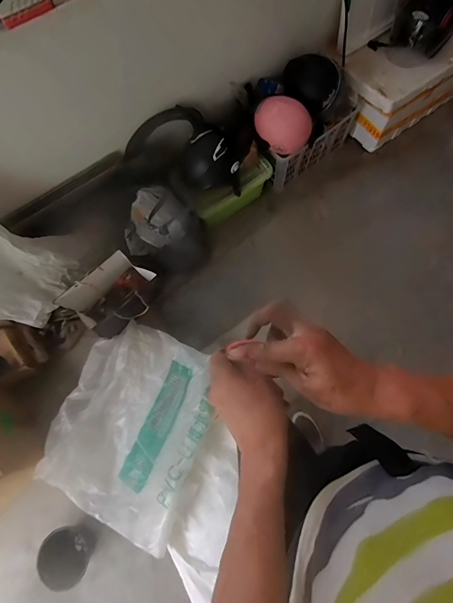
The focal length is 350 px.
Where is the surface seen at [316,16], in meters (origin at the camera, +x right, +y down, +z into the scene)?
(0.356, -1.129, 1.273)

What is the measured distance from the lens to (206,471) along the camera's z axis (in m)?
1.275

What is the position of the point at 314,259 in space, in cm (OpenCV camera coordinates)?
(40.9, -20.2, 162.4)

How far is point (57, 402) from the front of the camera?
4.694 feet

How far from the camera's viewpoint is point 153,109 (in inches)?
50.04

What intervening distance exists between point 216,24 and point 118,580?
6.383 feet

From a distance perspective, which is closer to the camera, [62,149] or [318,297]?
[62,149]

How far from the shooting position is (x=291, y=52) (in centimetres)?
135.8

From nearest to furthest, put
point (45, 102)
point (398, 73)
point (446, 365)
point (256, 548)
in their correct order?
point (256, 548) → point (45, 102) → point (398, 73) → point (446, 365)

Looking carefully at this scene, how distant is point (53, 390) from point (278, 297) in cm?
98.2

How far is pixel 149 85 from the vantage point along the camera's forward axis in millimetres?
1219

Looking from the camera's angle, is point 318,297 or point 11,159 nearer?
point 11,159

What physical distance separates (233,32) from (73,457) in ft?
5.405

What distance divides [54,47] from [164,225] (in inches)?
25.80

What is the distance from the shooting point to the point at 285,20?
4.058 feet

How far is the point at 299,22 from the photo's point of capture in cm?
126.1

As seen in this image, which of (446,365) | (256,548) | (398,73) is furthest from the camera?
(446,365)

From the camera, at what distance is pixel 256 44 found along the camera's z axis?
1278mm

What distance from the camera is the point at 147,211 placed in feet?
4.287

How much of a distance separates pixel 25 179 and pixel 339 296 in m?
1.380

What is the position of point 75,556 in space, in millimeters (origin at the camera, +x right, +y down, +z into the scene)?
(-490, 820, 1252)

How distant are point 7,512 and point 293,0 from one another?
2.111 meters

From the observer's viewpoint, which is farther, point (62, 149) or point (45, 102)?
point (62, 149)
